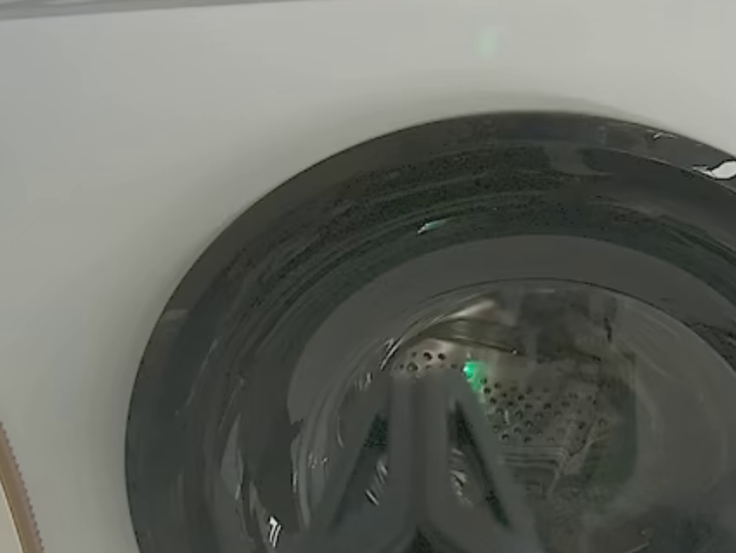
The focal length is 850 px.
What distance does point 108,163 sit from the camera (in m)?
0.446

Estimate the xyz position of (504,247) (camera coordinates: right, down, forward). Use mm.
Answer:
(67, -15, 422)

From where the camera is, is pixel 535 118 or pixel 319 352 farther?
pixel 319 352

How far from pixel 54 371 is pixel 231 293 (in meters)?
0.144

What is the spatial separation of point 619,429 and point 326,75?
265 mm

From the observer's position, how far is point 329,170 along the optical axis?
405 mm

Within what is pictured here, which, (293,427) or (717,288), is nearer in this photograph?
(717,288)

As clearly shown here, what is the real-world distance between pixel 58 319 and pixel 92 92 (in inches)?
5.40

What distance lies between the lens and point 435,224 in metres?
0.412

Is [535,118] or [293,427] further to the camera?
[293,427]

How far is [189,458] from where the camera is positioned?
0.485 metres

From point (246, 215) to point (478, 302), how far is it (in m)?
0.130

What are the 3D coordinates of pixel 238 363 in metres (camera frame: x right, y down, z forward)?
(-0.067, 0.045, 0.460)

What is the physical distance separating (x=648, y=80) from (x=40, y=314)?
348 millimetres

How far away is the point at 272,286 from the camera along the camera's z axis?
1.429 feet

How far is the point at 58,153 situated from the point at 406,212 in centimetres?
18.2

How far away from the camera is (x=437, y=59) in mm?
392

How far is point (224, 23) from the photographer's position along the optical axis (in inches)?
15.86

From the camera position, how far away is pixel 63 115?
1.440 ft

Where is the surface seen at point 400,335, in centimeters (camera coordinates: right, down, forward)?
(1.8, 3.2, 47.7)

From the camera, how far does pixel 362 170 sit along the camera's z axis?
39.7 cm
